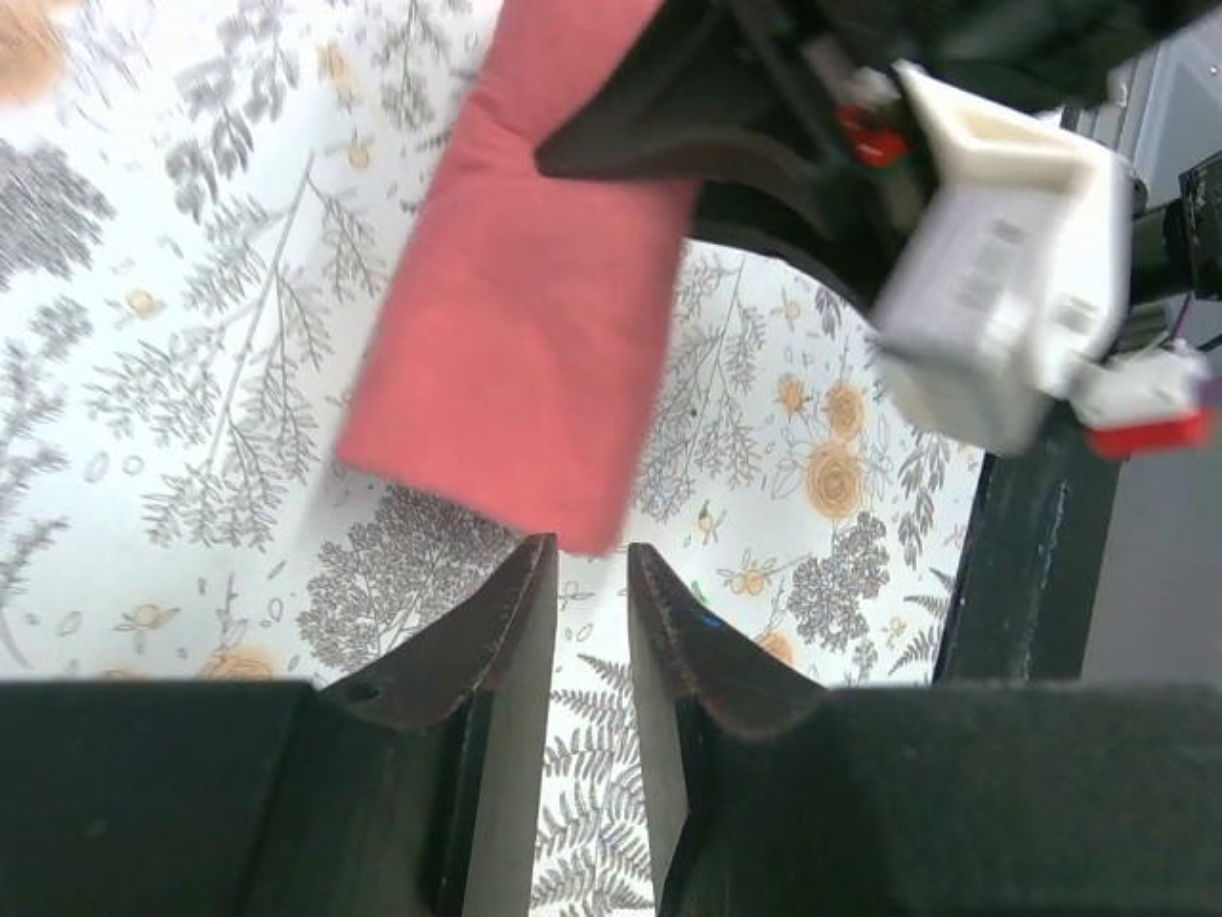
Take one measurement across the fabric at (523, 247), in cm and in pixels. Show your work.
Actual span ≈ 8.4 cm
Edge pixels: (422, 215), (671, 294)
Span in the image = sqrt((671 - 422)^2 + (294 - 215)^2) = 261 px
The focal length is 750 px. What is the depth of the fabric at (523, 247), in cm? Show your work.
Depth = focal length * actual span / span in the image = 750 * 8.4 / 261 = 24.1 cm
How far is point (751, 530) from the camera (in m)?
0.389
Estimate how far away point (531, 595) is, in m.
0.110
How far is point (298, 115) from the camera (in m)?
0.311
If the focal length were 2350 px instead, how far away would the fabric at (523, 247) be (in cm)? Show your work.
Depth = focal length * actual span / span in the image = 2350 * 8.4 / 261 = 75.6 cm
